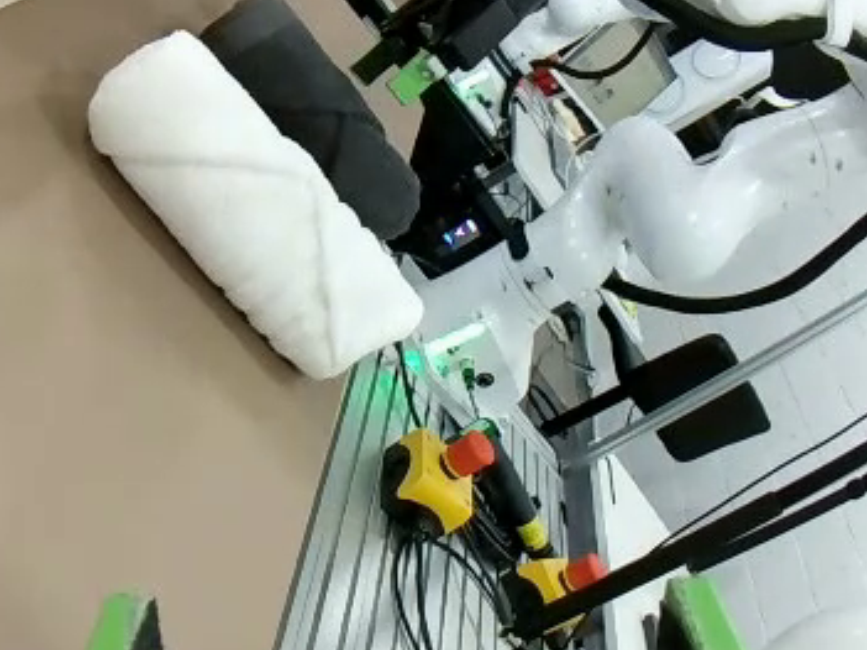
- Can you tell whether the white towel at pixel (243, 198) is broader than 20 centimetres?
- No
